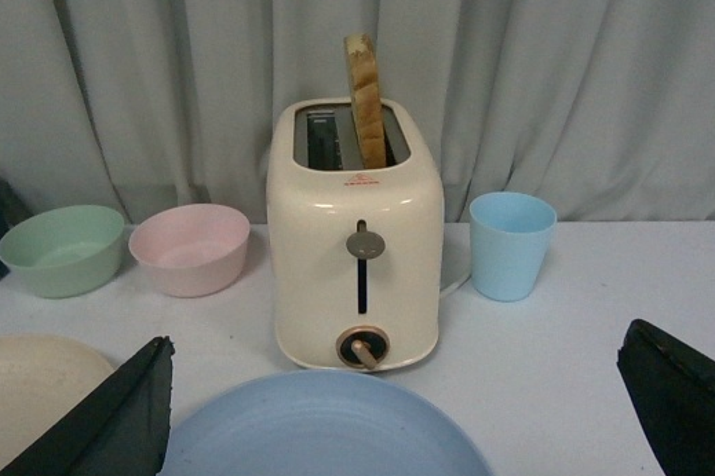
To reach the light blue cup starting at the cream toaster, which would be the wrong way to move in the image, right or left?
(1) left
(2) right
1
With col = 1 - int(2 * x / width), which index would the light blue cup get, column 1 or column 0?
(1) column 1
(2) column 0
2
